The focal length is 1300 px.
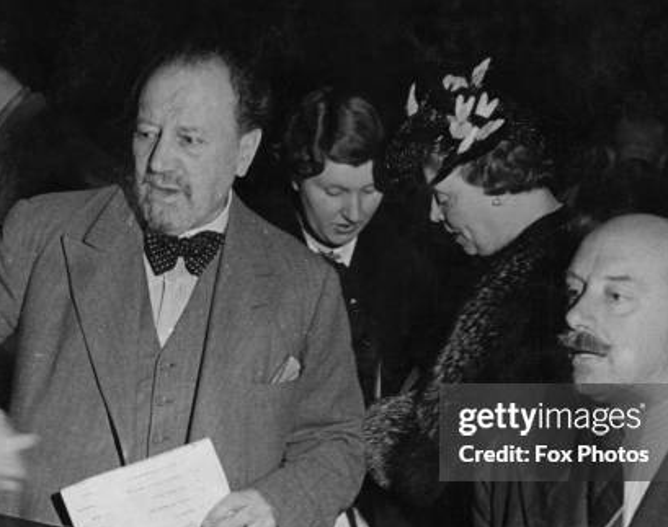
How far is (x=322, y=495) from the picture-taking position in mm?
2296

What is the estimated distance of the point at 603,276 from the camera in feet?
6.55

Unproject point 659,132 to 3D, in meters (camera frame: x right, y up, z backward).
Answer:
(0.49, 0.20, -1.98)

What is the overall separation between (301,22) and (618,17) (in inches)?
22.3

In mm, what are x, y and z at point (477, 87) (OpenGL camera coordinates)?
(236, 290, -2139)

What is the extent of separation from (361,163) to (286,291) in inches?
11.1

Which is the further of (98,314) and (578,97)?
(98,314)

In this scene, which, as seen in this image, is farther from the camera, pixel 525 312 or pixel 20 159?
pixel 20 159

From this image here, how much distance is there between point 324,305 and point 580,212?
518 millimetres

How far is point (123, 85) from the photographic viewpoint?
8.03 ft

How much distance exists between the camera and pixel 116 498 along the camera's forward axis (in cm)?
233

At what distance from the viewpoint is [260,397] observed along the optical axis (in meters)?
2.37

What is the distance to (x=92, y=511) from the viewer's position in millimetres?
2355

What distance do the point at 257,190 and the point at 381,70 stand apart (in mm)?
324

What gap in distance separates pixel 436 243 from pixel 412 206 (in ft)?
0.27

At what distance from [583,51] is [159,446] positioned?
103 cm

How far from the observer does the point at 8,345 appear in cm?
247

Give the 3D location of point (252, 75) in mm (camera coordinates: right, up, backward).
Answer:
(-146, 336, -2339)

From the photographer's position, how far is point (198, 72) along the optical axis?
240 centimetres

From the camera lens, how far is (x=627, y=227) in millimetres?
1980
